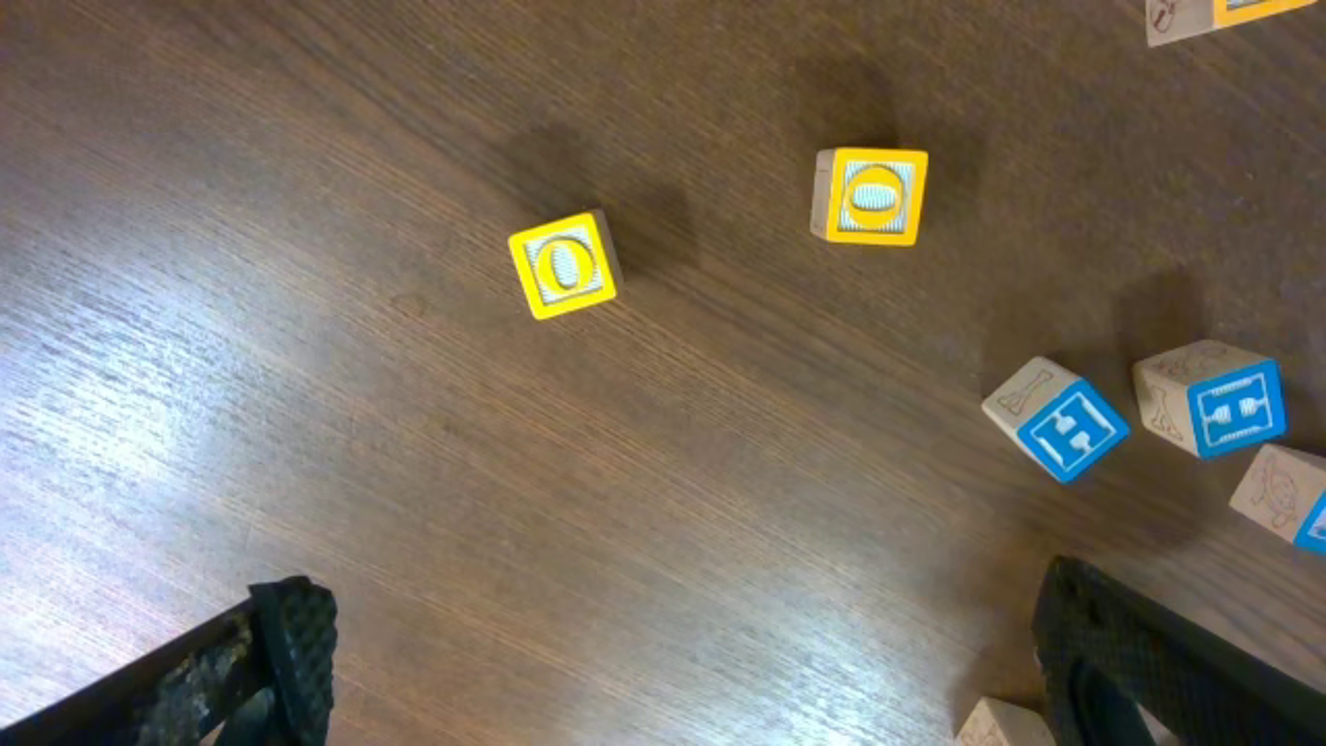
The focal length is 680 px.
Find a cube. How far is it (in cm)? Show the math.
Location: (1047, 407)
Endpoints: (1024, 449), (1088, 385)
Span in the image = √((1088 − 1024)² + (449 − 385)²) = 91 px
True span ≈ 3.1 cm
Depth = focal length × true span / span in the image = 680 × 3.1 / 91 = 23.2 cm
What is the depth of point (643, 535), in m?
0.292
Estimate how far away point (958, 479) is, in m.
0.280
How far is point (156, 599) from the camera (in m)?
0.311
